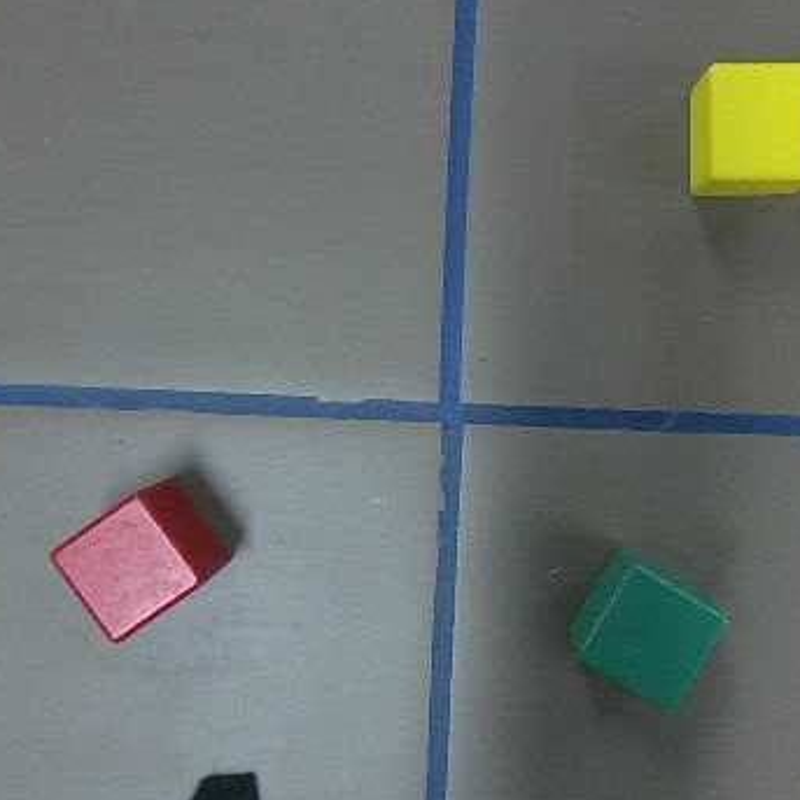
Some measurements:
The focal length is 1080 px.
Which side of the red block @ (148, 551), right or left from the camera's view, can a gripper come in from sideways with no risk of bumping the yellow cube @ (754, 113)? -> left
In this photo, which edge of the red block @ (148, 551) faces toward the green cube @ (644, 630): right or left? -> right
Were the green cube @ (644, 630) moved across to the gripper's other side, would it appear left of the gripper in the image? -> yes
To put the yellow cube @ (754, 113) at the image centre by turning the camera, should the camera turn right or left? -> right
